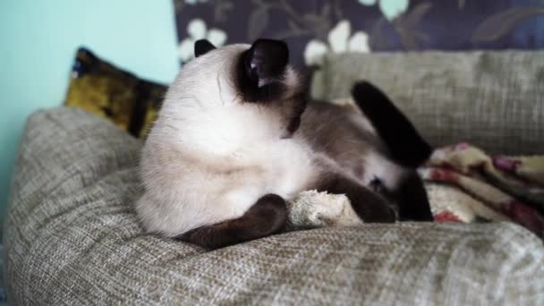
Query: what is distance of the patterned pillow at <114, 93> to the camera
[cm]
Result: 133.1 centimetres.
